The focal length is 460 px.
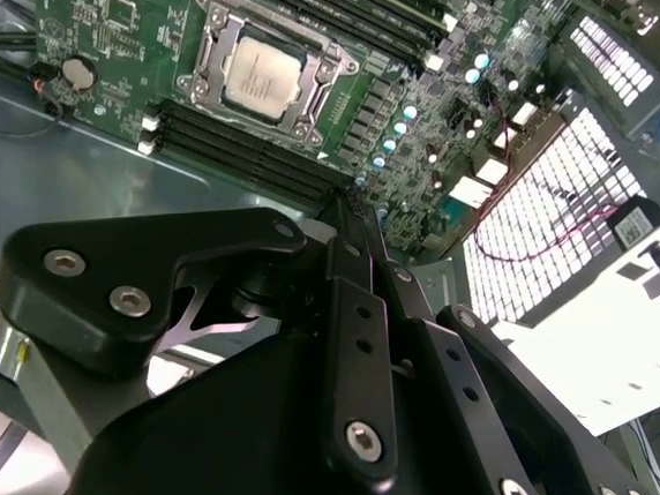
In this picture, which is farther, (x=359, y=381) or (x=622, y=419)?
(x=622, y=419)

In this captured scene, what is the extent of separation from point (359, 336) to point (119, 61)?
0.285m

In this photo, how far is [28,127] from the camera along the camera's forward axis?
0.303 metres

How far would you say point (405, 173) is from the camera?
0.329 metres

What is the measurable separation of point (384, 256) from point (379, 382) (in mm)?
61

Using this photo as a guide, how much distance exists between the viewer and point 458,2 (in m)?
0.251

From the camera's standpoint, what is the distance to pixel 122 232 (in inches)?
3.40

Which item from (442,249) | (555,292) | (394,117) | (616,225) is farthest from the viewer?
(442,249)

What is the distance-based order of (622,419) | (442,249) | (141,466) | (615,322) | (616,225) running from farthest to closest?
(622,419) → (615,322) → (442,249) → (616,225) → (141,466)

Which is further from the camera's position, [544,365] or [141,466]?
[544,365]

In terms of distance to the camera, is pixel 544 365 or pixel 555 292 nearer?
pixel 555 292

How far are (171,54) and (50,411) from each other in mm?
267

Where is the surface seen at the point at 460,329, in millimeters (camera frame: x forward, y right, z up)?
(118, 33, -21)

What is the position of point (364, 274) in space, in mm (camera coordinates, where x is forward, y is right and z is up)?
(116, 9, -7)

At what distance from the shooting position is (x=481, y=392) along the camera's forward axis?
3.48 inches

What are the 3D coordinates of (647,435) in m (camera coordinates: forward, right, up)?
(2.149, 1.471, -0.872)

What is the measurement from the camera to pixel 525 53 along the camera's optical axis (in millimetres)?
266

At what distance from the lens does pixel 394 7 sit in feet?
0.831

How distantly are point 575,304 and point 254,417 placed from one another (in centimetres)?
15.9

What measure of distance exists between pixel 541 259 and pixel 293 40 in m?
0.183

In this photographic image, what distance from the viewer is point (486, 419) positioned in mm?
80

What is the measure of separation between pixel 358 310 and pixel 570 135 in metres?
0.209

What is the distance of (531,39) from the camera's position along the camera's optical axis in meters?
0.260
